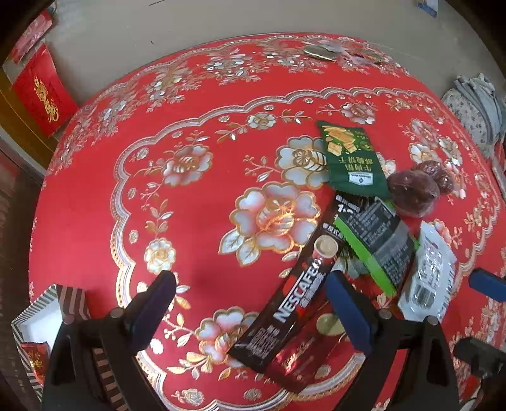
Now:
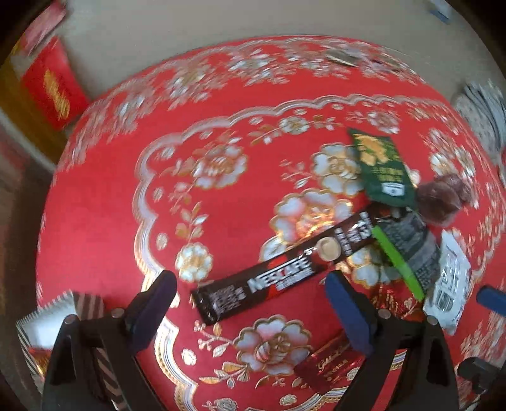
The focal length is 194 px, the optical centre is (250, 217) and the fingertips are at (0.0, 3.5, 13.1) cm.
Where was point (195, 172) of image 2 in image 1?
[164, 171]
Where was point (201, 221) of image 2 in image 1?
[167, 217]
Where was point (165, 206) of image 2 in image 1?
[137, 204]
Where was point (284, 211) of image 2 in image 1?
[244, 205]
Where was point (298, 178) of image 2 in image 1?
[261, 172]
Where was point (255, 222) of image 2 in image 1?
[215, 216]
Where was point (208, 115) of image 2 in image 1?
[181, 116]
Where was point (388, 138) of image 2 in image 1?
[360, 129]
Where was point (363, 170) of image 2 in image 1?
[329, 161]
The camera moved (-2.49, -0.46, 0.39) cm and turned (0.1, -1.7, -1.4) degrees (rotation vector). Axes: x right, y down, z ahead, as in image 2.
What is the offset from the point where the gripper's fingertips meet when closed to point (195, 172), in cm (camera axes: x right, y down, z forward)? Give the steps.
Same point in image 1: (164, 171)
Lens distortion: too large to triangulate
Depth ≈ 16.3 cm
Right of the camera ≈ -4.8 cm
Down from the camera ≈ -4.0 cm
From the fingertips = (right, down, depth) - fingertips = (-4.8, -4.0, 16.3) - (0.0, 3.5, 13.1) = (-4.8, -7.5, 3.2) cm
Would the fingertips close on that exact spot? no
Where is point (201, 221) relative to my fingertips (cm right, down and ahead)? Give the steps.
Same point in image 1: (167, 217)
Lens distortion: too large to triangulate
Depth ≈ 14.4 cm
Right of the camera = (x - centre x) × depth / focal length = (201 - 250) × 14.4 / 194 = -3.6 cm
Down from the camera = (y - centre y) × depth / focal length = (221 - 217) × 14.4 / 194 = 0.3 cm
From the fingertips = (right, down, depth) - fingertips = (-3.6, 0.3, 14.4) - (0.0, 3.5, 13.1) = (-3.6, -3.2, 1.3) cm
Would the fingertips close on that exact spot? no
